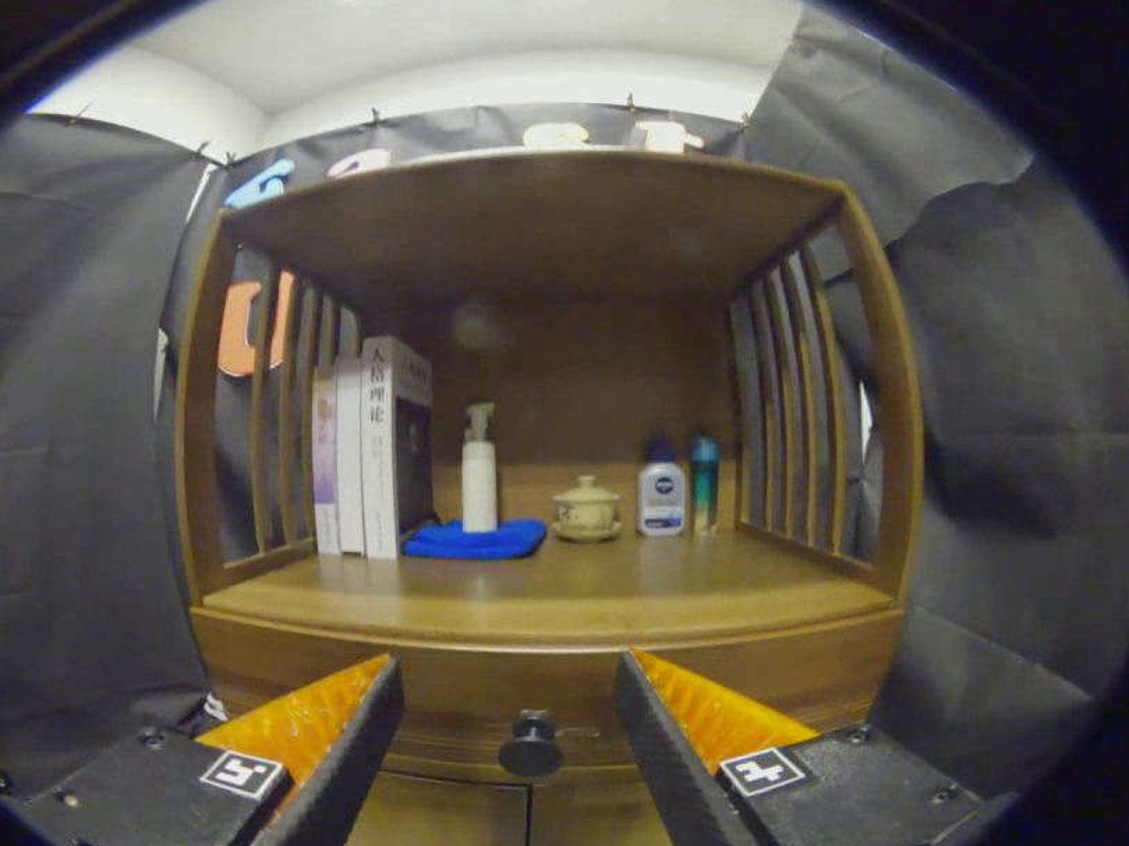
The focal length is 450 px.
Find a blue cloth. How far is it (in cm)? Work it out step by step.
Position in the image: (441, 540)
Edges: (404, 543), (542, 538)
Apparent size = √((542 − 404)² + (543 − 538)²) = 138 px
Real size ≈ 15.1 cm
Depth = focal length × real size / apparent size = 450 × 15.1 / 138 = 49.2 cm
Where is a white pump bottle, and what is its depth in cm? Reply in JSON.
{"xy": [478, 449], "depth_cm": 55.5}
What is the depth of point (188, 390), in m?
0.283
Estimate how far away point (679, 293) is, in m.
0.545
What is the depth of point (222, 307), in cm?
31.1
